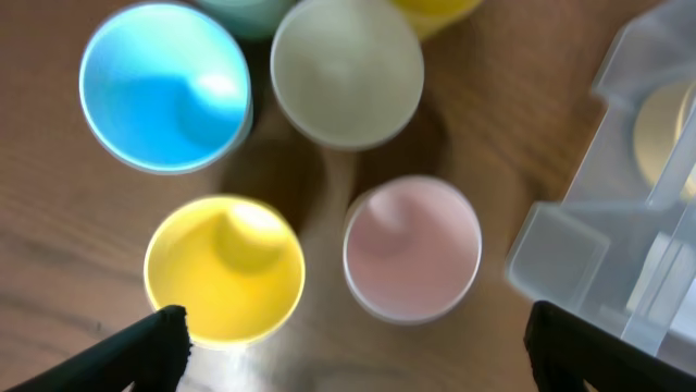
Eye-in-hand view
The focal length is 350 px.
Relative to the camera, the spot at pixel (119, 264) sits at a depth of 9.8 in.
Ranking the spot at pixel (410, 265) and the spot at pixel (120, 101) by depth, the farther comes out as the spot at pixel (410, 265).
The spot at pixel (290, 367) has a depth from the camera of 10.7 in.
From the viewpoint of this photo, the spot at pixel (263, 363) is 10.6 in away.
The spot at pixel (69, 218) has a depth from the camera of 9.5 in.
